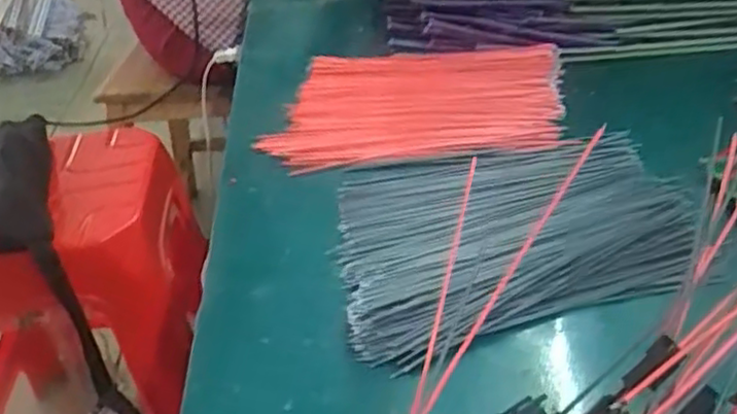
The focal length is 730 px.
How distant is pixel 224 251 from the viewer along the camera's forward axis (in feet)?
1.297

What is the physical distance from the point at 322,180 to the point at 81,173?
1.990ft

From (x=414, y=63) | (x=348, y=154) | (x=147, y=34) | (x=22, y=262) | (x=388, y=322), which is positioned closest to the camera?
(x=388, y=322)

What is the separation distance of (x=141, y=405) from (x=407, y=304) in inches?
27.15

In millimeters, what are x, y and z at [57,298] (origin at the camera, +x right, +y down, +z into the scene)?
(-350, 102, 821)

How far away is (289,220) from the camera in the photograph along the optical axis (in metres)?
0.414

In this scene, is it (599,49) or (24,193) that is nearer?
(599,49)

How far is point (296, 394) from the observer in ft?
1.026

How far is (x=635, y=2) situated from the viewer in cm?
53.2

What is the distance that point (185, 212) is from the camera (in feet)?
3.487

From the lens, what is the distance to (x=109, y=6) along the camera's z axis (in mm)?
1295

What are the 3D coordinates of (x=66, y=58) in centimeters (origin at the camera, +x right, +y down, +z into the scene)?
(-98.8, -48.6, 239.1)

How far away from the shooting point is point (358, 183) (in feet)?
1.445

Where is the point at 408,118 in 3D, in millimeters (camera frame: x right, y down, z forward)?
(27, -60, 500)

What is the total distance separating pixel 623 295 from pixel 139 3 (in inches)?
39.85

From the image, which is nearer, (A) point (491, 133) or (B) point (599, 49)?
(A) point (491, 133)

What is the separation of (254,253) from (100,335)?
0.555 m

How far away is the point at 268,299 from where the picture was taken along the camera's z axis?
363 mm

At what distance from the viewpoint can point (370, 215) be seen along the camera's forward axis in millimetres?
412

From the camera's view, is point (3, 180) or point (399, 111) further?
point (3, 180)

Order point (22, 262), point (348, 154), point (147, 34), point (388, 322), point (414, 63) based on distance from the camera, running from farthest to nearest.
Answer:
point (147, 34) > point (22, 262) > point (414, 63) > point (348, 154) > point (388, 322)

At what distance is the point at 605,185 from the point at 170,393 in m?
0.682

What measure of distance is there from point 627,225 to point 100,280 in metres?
0.643
